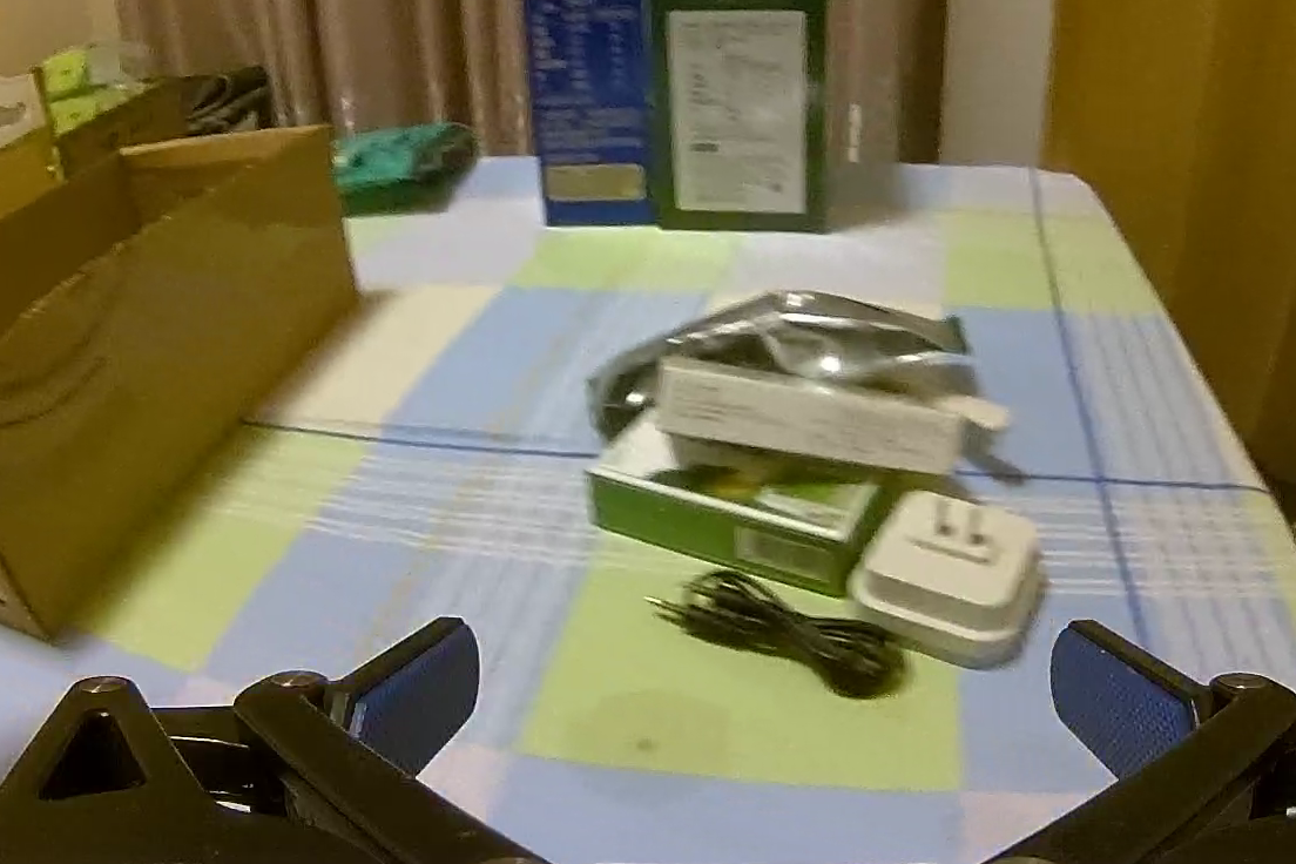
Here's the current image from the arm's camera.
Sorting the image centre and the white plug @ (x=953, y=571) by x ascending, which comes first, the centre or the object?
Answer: the centre
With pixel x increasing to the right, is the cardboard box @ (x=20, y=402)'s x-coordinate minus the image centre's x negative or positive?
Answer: negative
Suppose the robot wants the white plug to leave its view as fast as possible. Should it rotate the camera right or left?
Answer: left
